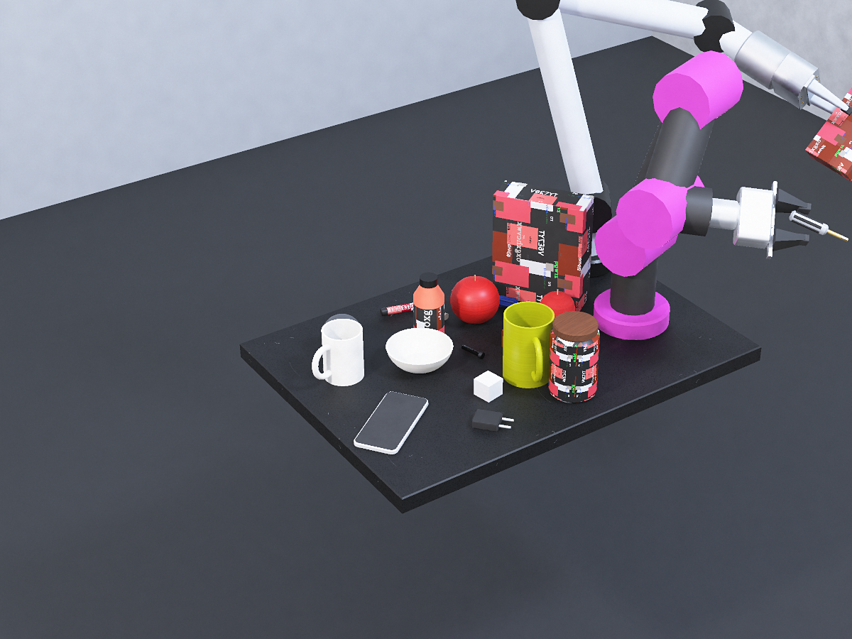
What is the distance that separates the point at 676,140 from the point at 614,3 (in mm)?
365

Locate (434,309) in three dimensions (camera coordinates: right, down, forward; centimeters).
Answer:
(1.5, -1.7, 260.2)

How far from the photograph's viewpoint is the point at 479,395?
250.1cm

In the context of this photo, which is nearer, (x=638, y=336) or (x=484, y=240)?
(x=638, y=336)

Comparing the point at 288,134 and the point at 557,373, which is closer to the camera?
the point at 557,373

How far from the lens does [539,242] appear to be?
2673 millimetres

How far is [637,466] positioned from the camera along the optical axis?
3.496m

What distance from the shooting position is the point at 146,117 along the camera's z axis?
4609 mm

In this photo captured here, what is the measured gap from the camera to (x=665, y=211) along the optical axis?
233.0 cm

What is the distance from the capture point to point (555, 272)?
2.691 metres

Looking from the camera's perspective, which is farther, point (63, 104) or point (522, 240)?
point (63, 104)

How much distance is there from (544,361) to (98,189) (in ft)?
8.038

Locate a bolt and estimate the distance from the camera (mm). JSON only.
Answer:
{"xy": [473, 351], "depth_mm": 2601}

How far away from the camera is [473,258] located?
4.281 metres

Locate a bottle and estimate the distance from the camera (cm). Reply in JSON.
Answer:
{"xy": [429, 304], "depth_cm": 259.4}

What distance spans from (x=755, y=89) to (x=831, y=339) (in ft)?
4.942

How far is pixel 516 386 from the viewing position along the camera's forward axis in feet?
8.301

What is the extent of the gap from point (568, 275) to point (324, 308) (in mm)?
1478

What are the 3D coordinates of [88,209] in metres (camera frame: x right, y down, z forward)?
(-0.968, -0.315, 4.538)
